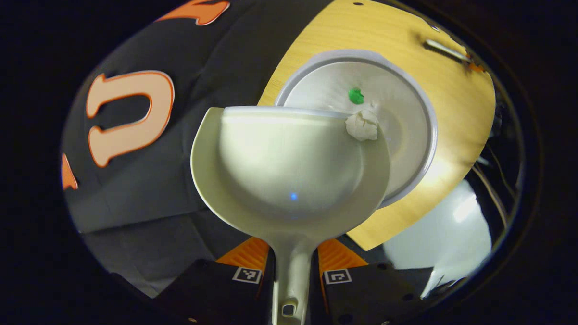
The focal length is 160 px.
Quick one: depth of the surface at <256, 247>? Measure in cm. A rough figure will do. Just the number.
10
Quick one: depth of the surface at <305, 270>? Measure in cm. A rough figure will do. Just the number.
8
Quick one: depth of the surface at <249, 243>? Measure in cm. A rough figure will do. Just the number.
10
Quick one: depth of the surface at <339, 195>? Measure in cm. A rough figure will do. Just the number.
14
Quick one: depth of the surface at <332, 148>? Measure in cm. A rough figure will do. Just the number.
15
Quick one: depth of the surface at <232, 209>? Measure in cm. A rough figure will do. Just the number.
12
